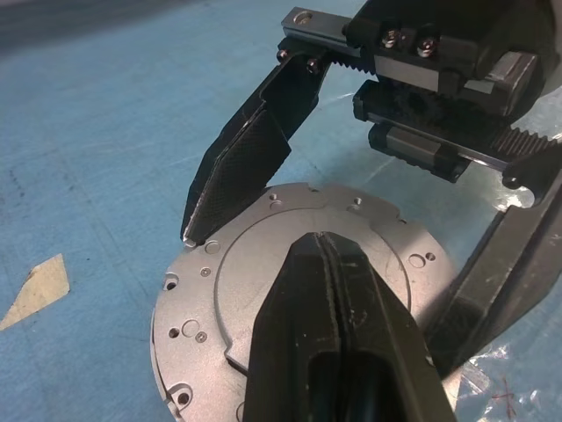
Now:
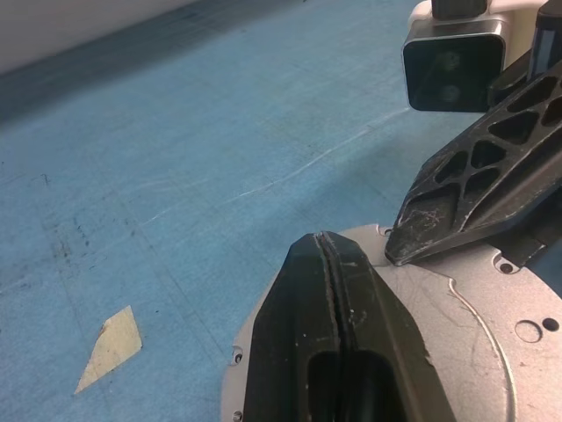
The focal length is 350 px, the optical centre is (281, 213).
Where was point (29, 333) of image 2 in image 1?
out of view
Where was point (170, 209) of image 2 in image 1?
[113, 168]
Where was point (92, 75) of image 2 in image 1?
[44, 33]
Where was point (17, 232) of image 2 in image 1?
out of view
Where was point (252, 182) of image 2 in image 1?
[197, 148]
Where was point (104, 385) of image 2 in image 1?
[26, 325]
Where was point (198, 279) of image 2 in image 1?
[133, 232]
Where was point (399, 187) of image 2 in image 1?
[333, 162]
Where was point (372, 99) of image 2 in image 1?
hidden
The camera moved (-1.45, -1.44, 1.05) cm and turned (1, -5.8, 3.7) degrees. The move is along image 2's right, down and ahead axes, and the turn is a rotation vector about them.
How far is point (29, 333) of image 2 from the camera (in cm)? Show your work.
Match in image 1: out of view, so can't triangulate
Depth by eye ≈ 15.6 cm
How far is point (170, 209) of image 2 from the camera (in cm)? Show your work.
Match in image 1: (113, 168)
Lens distortion: small
Without the rotation = (113, 168) rotated by (-1, 5.8, -3.7) degrees = (153, 185)
Disparity in y = 185 − 209 = -24 px
Pixels from centre = 185 − 213 = -28 px
Depth = (focal length × move down − pixels from centre × move ahead) ÷ disparity = (350 × (-1.44) − (-28) × 1.05) ÷ (-24) = (-504 − (-29.4)) ÷ (-24) = -474.6 ÷ (-24) = 19.8 cm
